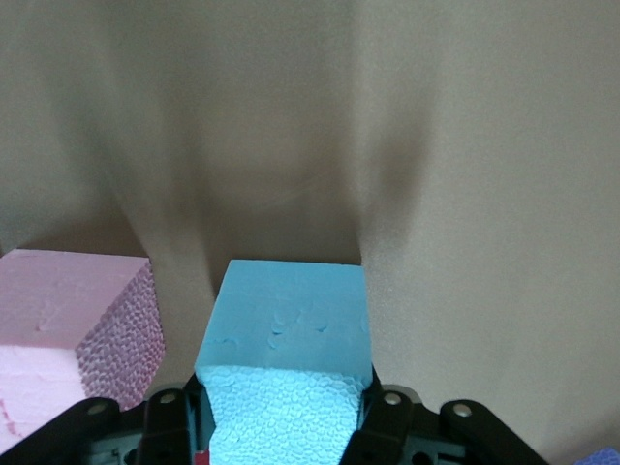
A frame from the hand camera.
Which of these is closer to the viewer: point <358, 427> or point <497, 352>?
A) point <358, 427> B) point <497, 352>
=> A) point <358, 427>
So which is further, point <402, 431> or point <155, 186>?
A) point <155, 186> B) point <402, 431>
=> A) point <155, 186>
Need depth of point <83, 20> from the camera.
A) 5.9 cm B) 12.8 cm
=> B) 12.8 cm
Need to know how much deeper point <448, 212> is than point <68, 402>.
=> 2.6 cm
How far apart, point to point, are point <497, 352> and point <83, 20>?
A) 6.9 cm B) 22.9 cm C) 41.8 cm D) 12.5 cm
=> B) 22.9 cm
